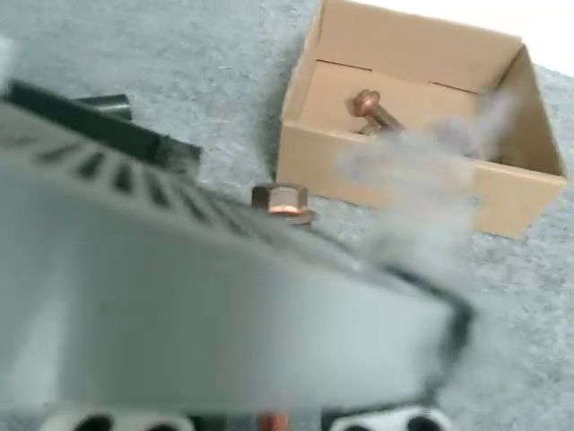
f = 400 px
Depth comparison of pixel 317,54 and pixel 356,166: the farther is pixel 317,54.
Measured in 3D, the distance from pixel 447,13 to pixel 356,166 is 10.2 inches.
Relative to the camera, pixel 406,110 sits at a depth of 12.2 inches.
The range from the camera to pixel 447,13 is 15.2 inches.
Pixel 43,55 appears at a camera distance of 11.8 inches.
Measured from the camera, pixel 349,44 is 12.5 inches away.
